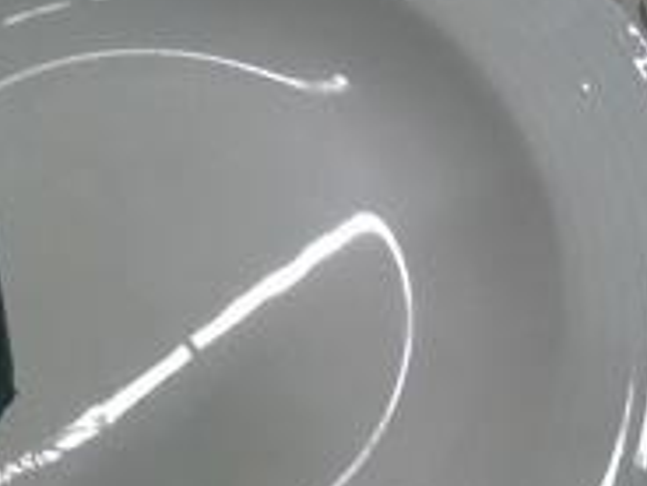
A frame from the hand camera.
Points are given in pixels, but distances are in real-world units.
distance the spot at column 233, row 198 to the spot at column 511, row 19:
7 cm
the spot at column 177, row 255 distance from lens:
15 cm
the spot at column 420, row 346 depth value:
15 cm
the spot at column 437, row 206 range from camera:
16 cm
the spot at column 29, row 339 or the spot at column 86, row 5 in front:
The spot at column 29, row 339
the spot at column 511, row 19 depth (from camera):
16 cm
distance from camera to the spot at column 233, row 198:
16 cm
